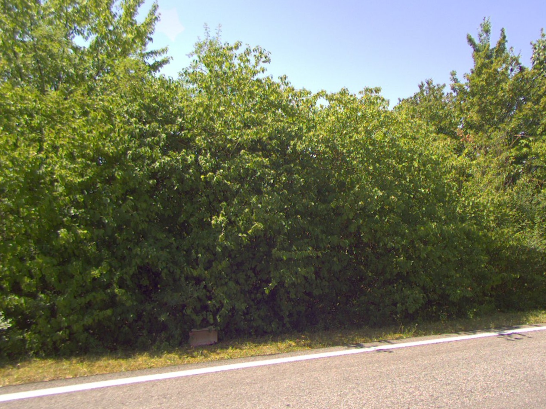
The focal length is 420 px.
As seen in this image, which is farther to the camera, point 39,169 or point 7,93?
point 7,93

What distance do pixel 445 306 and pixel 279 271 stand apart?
4.30 meters

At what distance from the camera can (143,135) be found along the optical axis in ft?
20.5

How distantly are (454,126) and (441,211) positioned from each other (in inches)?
242

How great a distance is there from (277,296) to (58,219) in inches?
140

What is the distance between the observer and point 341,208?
7168 millimetres

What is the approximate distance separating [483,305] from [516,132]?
6815 mm

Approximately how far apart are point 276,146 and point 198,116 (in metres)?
1.71

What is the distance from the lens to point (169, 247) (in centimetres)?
617

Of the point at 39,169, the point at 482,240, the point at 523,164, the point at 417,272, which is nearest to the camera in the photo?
the point at 39,169

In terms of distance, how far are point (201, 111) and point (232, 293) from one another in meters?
2.68

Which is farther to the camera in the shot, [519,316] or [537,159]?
[537,159]

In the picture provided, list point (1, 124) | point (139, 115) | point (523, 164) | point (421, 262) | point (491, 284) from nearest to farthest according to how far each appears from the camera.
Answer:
point (1, 124) < point (139, 115) < point (421, 262) < point (491, 284) < point (523, 164)

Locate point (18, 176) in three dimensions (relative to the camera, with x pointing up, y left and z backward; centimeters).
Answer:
(33, 316, -533)

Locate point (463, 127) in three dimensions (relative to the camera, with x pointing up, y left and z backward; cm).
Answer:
(249, -640, -1427)

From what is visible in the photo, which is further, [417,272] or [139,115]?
[417,272]

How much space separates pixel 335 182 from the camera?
7370 millimetres

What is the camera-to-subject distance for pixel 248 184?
6.47 m

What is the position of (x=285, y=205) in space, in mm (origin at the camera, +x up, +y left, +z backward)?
(-16, -192, -6811)

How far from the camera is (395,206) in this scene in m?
6.78

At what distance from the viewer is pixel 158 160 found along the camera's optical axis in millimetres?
5922

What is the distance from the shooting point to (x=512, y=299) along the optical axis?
9.79 metres

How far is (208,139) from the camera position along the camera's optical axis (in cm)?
664
